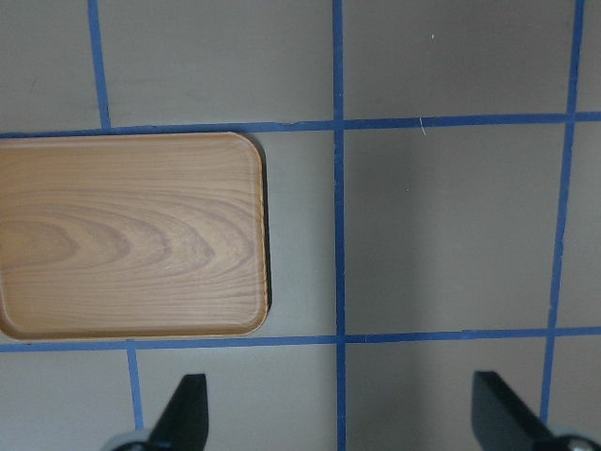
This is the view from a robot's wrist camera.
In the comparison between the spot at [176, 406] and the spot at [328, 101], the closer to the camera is the spot at [176, 406].
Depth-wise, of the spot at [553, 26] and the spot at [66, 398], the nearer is the spot at [553, 26].
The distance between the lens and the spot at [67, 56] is 438 millimeters.
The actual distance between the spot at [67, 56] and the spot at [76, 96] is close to 39 millimeters.
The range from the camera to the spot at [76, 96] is 445 millimeters.
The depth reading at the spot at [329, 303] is 488 millimeters.
